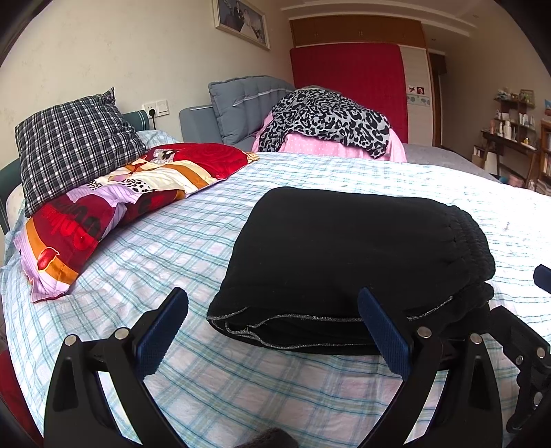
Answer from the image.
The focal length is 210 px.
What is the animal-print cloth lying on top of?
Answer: A pink cloth-like item
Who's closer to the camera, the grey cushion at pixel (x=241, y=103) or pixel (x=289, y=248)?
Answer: Pixel (x=289, y=248)
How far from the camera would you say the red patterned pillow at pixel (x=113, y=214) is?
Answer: 289 mm
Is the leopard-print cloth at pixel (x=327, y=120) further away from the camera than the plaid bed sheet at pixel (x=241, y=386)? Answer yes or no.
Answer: Yes
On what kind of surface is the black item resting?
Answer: It is resting on a bed covered with a light checked sheet.
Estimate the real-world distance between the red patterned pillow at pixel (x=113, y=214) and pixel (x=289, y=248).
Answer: 306 mm
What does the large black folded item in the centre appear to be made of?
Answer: Soft fabric
